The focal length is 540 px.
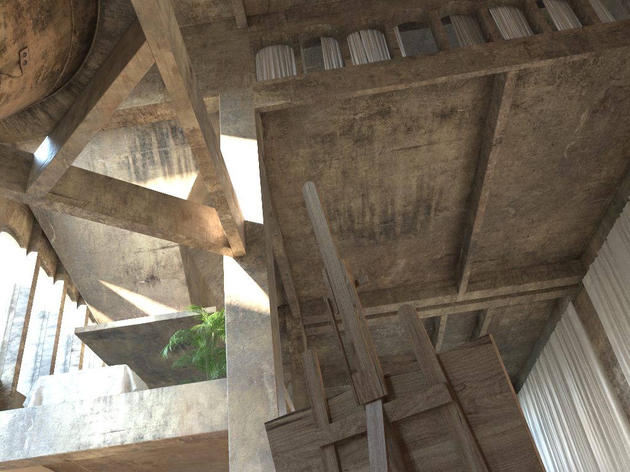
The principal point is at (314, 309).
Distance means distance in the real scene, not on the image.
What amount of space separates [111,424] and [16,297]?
13.4ft

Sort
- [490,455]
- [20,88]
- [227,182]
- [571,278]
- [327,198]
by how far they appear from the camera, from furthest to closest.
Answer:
1. [571,278]
2. [327,198]
3. [227,182]
4. [20,88]
5. [490,455]

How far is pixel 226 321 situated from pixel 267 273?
35.0 inches

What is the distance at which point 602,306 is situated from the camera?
14.3 metres

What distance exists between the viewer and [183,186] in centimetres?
1005

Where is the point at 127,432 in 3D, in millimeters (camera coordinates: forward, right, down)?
(6918, -2405, 1579)

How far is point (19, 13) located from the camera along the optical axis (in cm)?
426

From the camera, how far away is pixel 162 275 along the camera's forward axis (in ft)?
33.6

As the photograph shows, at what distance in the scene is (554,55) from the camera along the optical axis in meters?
9.08

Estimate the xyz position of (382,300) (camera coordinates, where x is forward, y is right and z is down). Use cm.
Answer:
(1552, 195, -25)

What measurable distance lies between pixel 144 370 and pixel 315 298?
585cm

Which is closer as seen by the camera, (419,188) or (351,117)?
(351,117)

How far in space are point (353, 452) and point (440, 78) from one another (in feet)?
29.8

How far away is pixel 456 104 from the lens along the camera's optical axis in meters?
10.4

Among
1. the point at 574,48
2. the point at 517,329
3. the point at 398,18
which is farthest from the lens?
the point at 517,329

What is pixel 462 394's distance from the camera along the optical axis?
1244mm

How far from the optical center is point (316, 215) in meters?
1.53

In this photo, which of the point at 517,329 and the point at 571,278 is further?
the point at 517,329

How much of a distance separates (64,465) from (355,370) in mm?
12757

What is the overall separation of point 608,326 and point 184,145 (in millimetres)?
11404

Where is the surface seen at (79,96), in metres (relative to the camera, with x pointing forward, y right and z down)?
(5.88, -2.56, -2.32)

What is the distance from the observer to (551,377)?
1846cm
